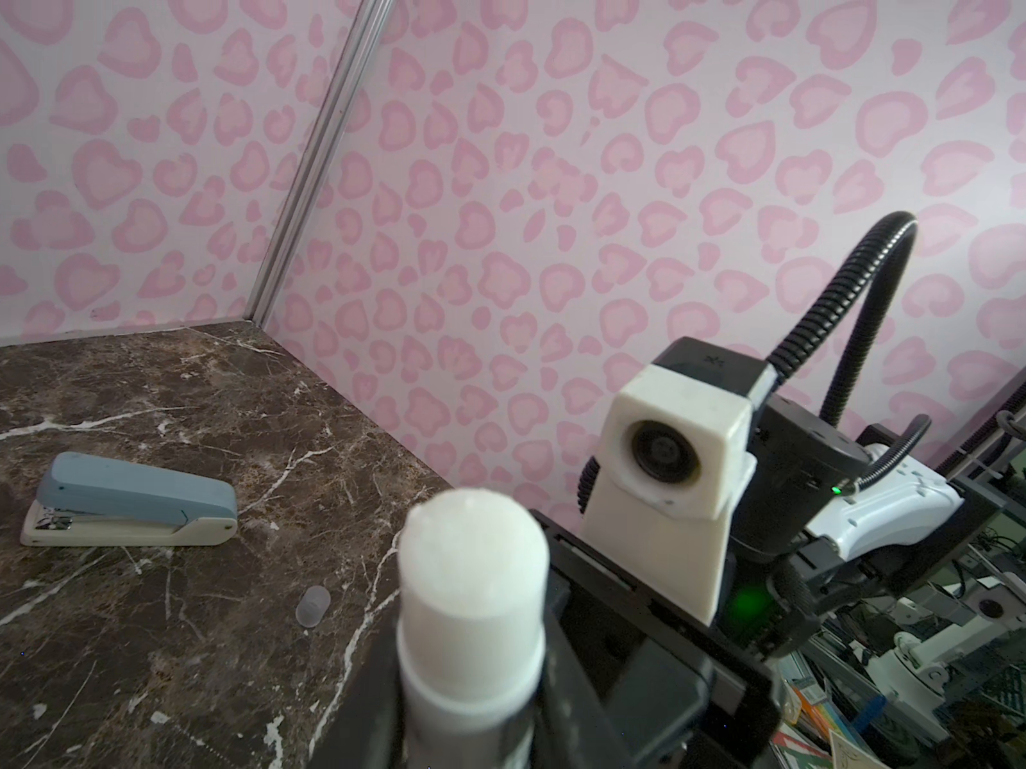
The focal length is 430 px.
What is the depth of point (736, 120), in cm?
58.3
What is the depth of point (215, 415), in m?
0.560
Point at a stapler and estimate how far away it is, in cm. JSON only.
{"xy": [104, 500], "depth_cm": 34.7}
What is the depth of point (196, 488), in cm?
39.8
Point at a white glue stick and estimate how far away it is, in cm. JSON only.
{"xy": [472, 548], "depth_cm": 6.6}
